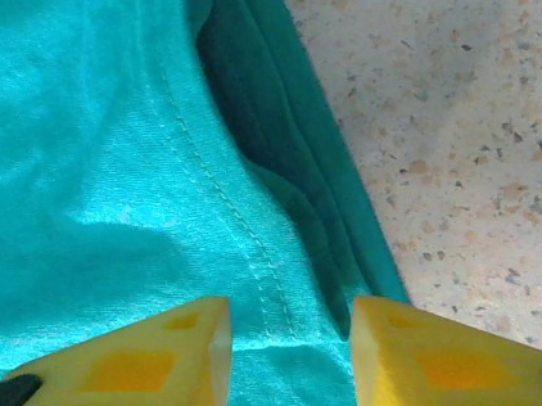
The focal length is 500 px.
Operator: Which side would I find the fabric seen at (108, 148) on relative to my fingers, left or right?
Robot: Left
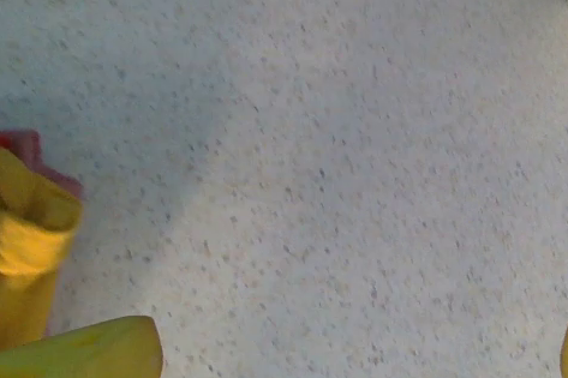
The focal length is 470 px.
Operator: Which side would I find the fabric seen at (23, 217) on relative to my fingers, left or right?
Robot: Left
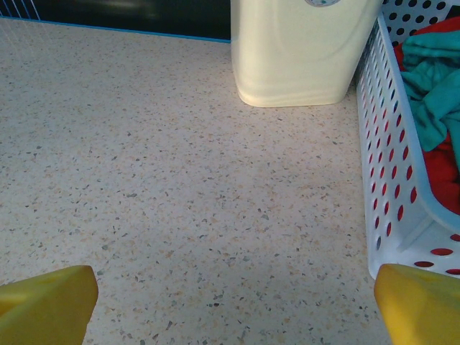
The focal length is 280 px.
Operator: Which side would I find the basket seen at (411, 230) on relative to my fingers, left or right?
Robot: Right
